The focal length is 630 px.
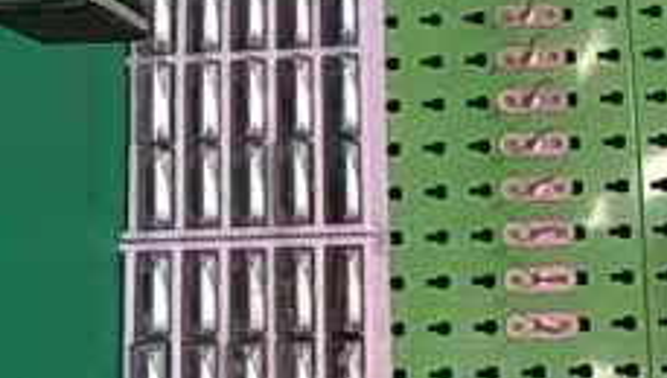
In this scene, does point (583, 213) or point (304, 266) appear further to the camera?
point (583, 213)

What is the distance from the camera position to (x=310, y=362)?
534 millimetres

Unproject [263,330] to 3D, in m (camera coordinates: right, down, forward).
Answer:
(-0.058, 0.121, 0.545)

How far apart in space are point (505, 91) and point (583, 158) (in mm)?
115

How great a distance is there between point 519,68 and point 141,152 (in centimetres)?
40.4

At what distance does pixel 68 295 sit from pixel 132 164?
0.439 ft

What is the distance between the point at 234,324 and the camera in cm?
55.2

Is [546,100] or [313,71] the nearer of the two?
[313,71]

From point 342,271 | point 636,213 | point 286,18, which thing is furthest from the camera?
point 636,213

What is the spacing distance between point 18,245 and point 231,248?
0.532ft

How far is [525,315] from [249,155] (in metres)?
0.332

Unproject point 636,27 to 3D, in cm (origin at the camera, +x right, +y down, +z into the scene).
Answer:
(33.9, -18.3, 67.3)

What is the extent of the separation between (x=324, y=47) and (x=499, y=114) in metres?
0.225

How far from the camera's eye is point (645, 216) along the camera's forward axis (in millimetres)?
641

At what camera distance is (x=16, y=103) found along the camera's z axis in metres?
0.468

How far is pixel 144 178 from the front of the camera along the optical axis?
0.591 metres

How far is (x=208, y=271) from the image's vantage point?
562mm

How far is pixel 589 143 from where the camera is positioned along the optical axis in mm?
664

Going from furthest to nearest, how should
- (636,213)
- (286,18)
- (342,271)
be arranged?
(636,213) → (286,18) → (342,271)

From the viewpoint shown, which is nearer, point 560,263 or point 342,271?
point 342,271

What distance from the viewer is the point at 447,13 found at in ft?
2.352

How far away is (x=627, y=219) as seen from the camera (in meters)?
0.644

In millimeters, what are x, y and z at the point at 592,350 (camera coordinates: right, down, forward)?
(275, 172, 631)
